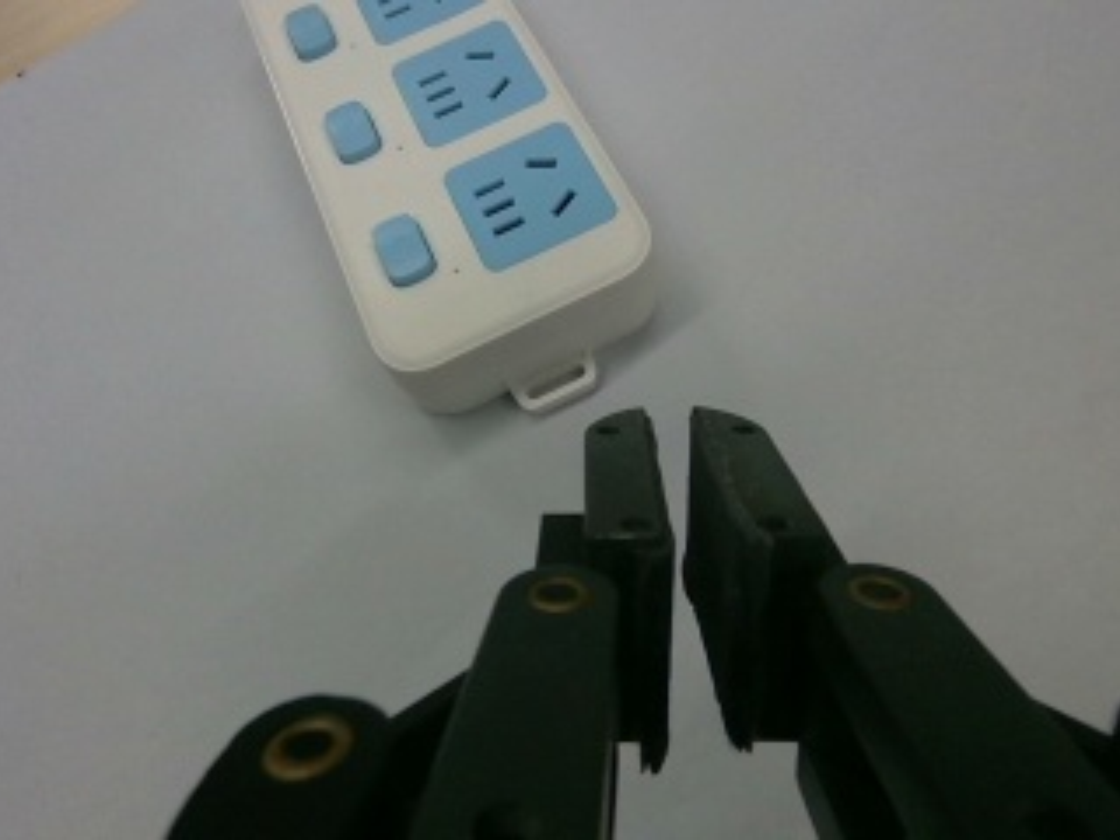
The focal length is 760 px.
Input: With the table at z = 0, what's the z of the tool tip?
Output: 7.0 cm
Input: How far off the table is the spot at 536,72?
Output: 3.0 cm
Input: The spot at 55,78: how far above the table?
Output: 0.0 cm
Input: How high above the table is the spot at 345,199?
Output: 2.9 cm
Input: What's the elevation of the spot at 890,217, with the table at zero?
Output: 0.0 cm
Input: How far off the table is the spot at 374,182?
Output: 3.0 cm
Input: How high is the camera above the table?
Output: 17.7 cm
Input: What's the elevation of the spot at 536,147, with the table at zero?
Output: 3.1 cm
